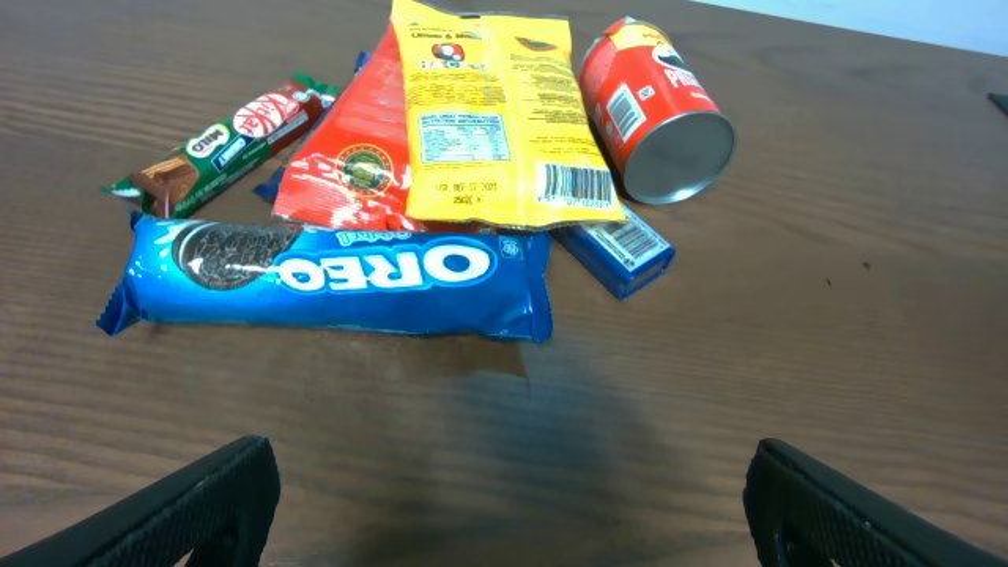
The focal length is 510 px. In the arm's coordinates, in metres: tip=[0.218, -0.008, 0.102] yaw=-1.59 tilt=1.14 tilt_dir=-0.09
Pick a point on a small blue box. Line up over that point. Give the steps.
Small blue box: pixel (621, 251)
Spot straight below the gripper: below the picture
Error right in the picture: about 0.074 m
Error up in the picture: about 0.147 m
Picture right, in the arm's axes = (cos(yaw), sin(yaw)) = (cos(-1.59), sin(-1.59)) = (-0.019, -1.000)
Picture up, in the arm's axes = (-sin(yaw), cos(yaw)) = (1.000, -0.019)
Move = error right * picture right + error up * picture up = 0.074 * (-0.019, -1.000) + 0.147 * (1.000, -0.019) = (0.146, -0.077) m
Target = tip + move = (0.218, -0.008) + (0.146, -0.077) = (0.364, -0.085) m
Distance to move = sqrt(0.146^2 + (-0.077)^2) = 0.165 m
Already lined up (within 0.02 m)? 0.165 >= 0.02, so no
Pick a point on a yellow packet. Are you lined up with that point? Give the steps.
Yellow packet: pixel (492, 109)
Spot straight below the gripper: below the picture
Error right in the picture: about -0.001 m
Error up in the picture: about 0.201 m
Picture right, in the arm's axes = (cos(yaw), sin(yaw)) = (cos(-1.59), sin(-1.59)) = (-0.019, -1.000)
Picture up, in the arm's axes = (-sin(yaw), cos(yaw)) = (1.000, -0.019)
Move = error right * picture right + error up * picture up = -0.001 * (-0.019, -1.000) + 0.201 * (1.000, -0.019) = (0.201, -0.003) m
Target = tip + move = (0.218, -0.008) + (0.201, -0.003) = (0.419, -0.011) m
Distance to move = sqrt(0.201^2 + (-0.003)^2) = 0.201 m
Lined up (within 0.02 m)? 0.201 >= 0.02, so no
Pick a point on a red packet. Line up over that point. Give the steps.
Red packet: pixel (340, 158)
Spot straight below the gripper: below the picture
Error right in the picture: about -0.073 m
Error up in the picture: about 0.179 m
Picture right, in the arm's axes = (cos(yaw), sin(yaw)) = (cos(-1.59), sin(-1.59)) = (-0.019, -1.000)
Picture up, in the arm's axes = (-sin(yaw), cos(yaw)) = (1.000, -0.019)
Move = error right * picture right + error up * picture up = -0.073 * (-0.019, -1.000) + 0.179 * (1.000, -0.019) = (0.180, 0.070) m
Target = tip + move = (0.218, -0.008) + (0.180, 0.070) = (0.398, 0.062) m
Distance to move = sqrt(0.180^2 + 0.070^2) = 0.193 m
Already lined up (within 0.02 m)? 0.193 >= 0.02, so no
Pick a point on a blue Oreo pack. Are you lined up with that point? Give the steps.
Blue Oreo pack: pixel (340, 271)
Spot straight below the gripper: below the picture
Error right in the picture: about -0.057 m
Error up in the picture: about 0.103 m
Picture right, in the arm's axes = (cos(yaw), sin(yaw)) = (cos(-1.59), sin(-1.59)) = (-0.019, -1.000)
Picture up, in the arm's axes = (-sin(yaw), cos(yaw)) = (1.000, -0.019)
Move = error right * picture right + error up * picture up = -0.057 * (-0.019, -1.000) + 0.103 * (1.000, -0.019) = (0.104, 0.055) m
Target = tip + move = (0.218, -0.008) + (0.104, 0.055) = (0.322, 0.047) m
Distance to move = sqrt(0.104^2 + 0.055^2) = 0.118 m
Lined up (within 0.02 m)? 0.118 >= 0.02, so no
